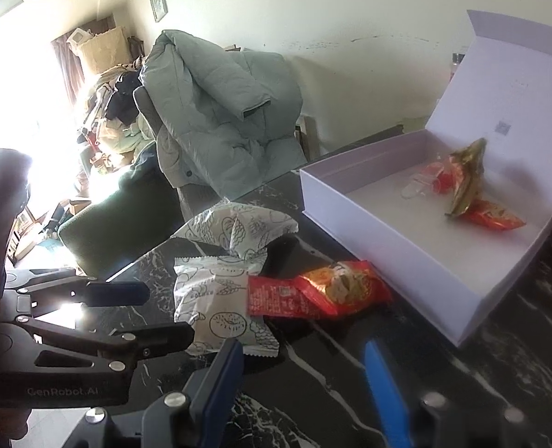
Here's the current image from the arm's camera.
If you measured straight from the surface at <279, 37> to the surface at <384, 238> with a ruler, what would you get?
Roughly 94.2 cm.
In terms of distance from the camera, does the surface at <457, 109> exceed the surface at <132, 250>? True or false?
False.
Depth estimate for the surface at <279, 37>, please.
Roughly 85.9 cm.
What is the distance between the camera and the surface at <100, 140>?
Roughly 179.4 cm.
Can you tell me which is farther away, the surface at <384, 238> or the surface at <282, 74>?
The surface at <282, 74>.
